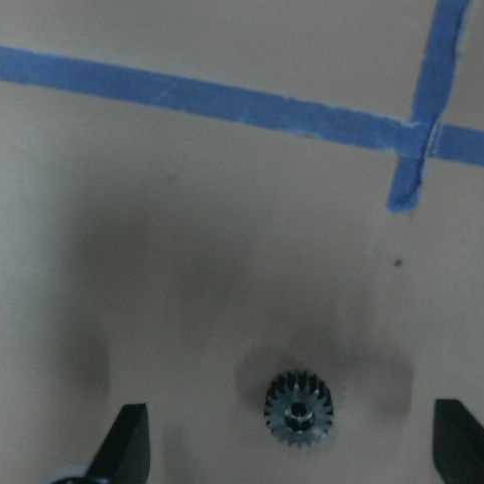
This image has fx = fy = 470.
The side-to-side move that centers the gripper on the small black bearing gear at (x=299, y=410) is 0.003 m right.
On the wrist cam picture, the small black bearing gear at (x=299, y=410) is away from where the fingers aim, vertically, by 0.005 m up.
